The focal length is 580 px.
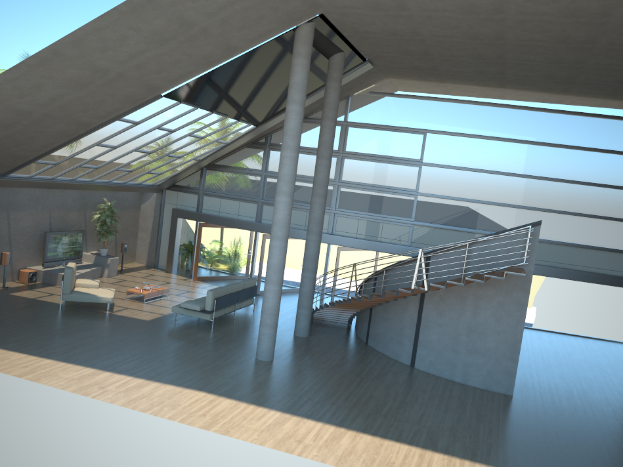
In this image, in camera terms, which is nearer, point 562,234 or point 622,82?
point 622,82

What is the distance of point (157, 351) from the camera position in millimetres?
11885

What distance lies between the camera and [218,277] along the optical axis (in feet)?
66.6

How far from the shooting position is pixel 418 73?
15.9m

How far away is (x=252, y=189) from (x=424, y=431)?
11334 mm

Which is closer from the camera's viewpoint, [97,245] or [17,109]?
[17,109]

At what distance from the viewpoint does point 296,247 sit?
19.6 meters

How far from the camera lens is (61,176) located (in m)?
15.6

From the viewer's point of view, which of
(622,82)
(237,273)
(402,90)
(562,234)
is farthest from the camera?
(237,273)

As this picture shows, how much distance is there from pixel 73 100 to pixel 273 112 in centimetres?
632

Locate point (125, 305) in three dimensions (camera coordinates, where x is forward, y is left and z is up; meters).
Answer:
(15.26, 4.85, -1.88)

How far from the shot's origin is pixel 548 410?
37.0ft

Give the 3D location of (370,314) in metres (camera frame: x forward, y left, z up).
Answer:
(14.37, -1.46, -2.00)

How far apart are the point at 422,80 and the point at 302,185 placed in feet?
15.8

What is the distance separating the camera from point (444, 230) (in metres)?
17.2

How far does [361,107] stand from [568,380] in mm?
9497

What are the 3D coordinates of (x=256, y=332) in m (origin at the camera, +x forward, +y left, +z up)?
(14.19, 1.34, -2.42)

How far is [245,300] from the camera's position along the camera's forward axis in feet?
52.1

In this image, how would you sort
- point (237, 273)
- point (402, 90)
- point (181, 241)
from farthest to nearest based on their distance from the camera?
point (181, 241)
point (237, 273)
point (402, 90)

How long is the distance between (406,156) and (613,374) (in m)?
8.05

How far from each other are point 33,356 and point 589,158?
14.9m

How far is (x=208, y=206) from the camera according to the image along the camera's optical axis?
19.9 meters

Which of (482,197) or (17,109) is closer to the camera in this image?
(17,109)
